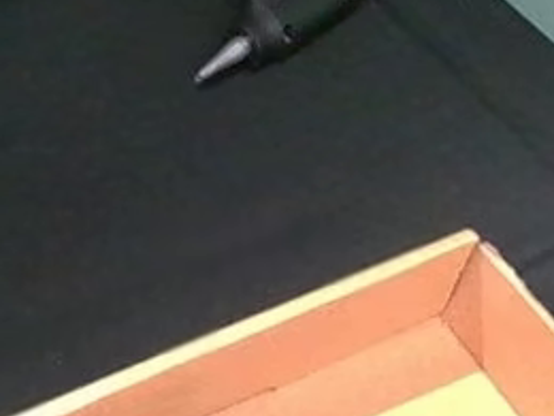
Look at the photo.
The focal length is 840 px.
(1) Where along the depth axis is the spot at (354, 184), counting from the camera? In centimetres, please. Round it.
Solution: 33
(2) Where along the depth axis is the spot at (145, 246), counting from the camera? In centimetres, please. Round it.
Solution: 30
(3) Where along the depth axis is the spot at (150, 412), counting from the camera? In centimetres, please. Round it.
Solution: 24
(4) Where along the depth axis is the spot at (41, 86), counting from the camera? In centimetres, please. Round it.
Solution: 35
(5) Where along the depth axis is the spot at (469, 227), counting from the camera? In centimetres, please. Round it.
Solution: 33
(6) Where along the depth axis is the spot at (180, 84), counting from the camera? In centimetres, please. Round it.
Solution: 36
